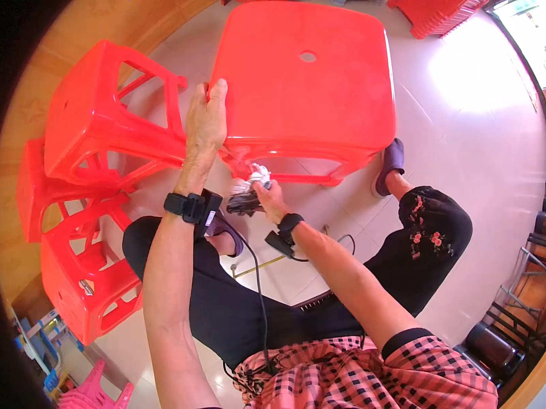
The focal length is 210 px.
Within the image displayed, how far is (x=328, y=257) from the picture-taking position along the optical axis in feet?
1.114

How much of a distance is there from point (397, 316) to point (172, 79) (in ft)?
2.750

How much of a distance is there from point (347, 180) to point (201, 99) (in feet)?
1.926

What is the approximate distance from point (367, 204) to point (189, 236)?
65.0 cm

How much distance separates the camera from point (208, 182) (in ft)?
2.250

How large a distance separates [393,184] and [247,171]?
451mm

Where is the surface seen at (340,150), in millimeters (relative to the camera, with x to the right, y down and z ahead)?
(104, -87, 313)

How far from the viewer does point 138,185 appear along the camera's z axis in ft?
2.319

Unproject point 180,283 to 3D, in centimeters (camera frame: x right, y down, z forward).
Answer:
(-11.4, 9.1, 22.3)

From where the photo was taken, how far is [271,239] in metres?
0.448

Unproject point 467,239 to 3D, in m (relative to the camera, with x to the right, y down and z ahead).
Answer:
(0.371, 0.065, 0.272)

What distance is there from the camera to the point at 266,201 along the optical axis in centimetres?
47.1

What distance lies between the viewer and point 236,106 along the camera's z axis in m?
0.267

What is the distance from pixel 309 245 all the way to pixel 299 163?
0.403 metres

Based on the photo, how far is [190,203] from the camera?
24.3 centimetres

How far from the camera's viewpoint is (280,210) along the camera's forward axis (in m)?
0.450

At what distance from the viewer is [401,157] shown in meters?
0.644
